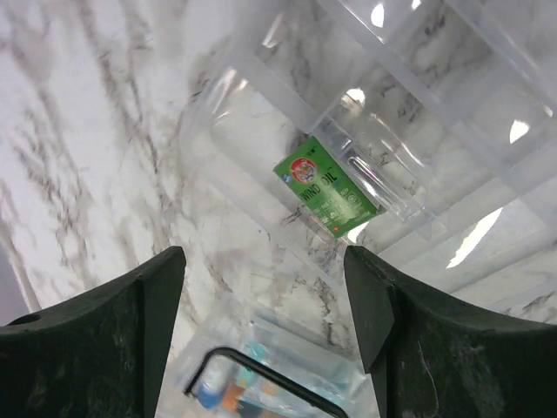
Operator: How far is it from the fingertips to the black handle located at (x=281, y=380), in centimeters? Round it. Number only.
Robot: 12
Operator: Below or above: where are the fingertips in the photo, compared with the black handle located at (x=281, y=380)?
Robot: above
